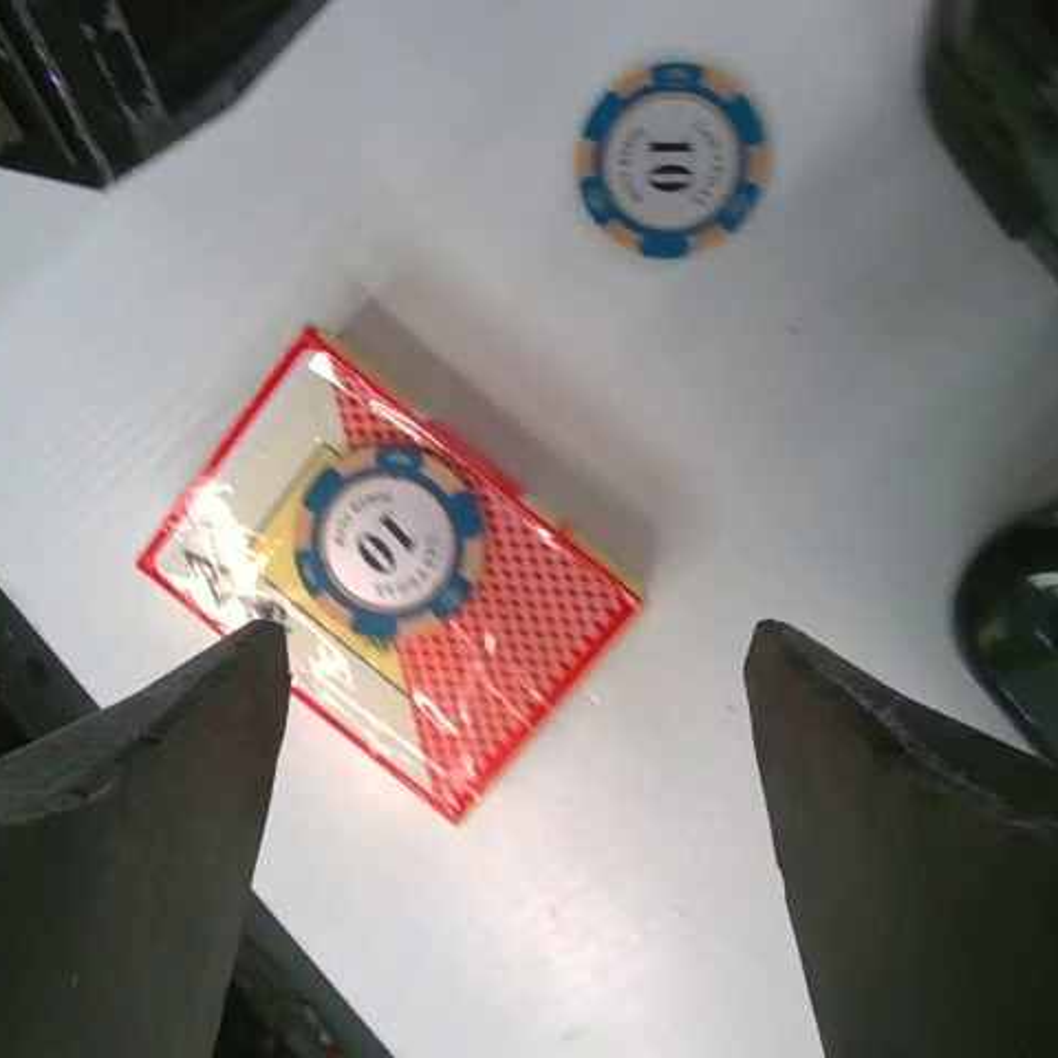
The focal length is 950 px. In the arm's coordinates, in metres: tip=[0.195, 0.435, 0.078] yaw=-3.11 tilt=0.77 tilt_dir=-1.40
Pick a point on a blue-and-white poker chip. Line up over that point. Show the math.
Blue-and-white poker chip: pixel (673, 148)
Where the gripper would land: (549, 580)
Error right in the picture ≈ 0.024 m
Error up in the picture ≈ 0.089 m
Picture right, in the arm's axes = (cos(yaw), sin(yaw)) = (cos(-3.11), sin(-3.11)) = (-1.000, -0.032)
Picture up, in the arm's axes = (-sin(yaw), cos(yaw)) = (0.032, -1.000)
Move = error right * picture right + error up * picture up = 0.024 * (-1.000, -0.032) + 0.089 * (0.032, -1.000) = (-0.021, -0.090) m
Goal = tip + move = (0.195, 0.435) + (-0.021, -0.090) = (0.174, 0.345) m
Length of the move = sqrt((-0.021)^2 + (-0.090)^2) = 0.092 m
Lined up to begin with (within 0.02 m)? 0.092 >= 0.02, so no
